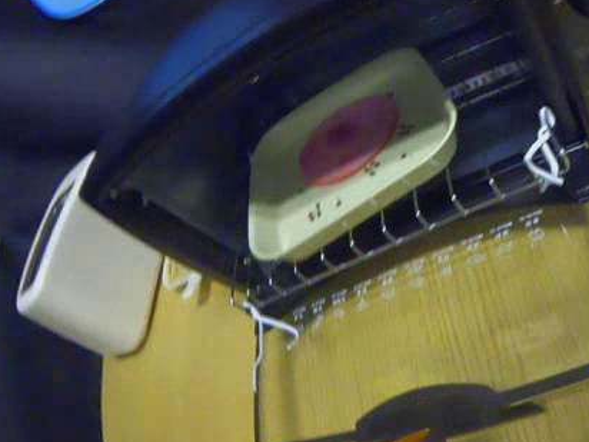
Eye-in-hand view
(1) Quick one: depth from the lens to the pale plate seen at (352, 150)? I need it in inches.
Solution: 11.7 inches
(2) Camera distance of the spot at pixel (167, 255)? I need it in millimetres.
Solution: 318 millimetres
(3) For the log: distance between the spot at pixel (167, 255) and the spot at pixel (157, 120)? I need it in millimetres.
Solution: 134 millimetres
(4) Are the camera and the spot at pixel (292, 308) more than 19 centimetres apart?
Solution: yes
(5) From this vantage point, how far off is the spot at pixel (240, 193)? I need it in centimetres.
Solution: 37.7 centimetres
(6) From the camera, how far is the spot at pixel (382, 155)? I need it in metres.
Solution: 0.272 metres
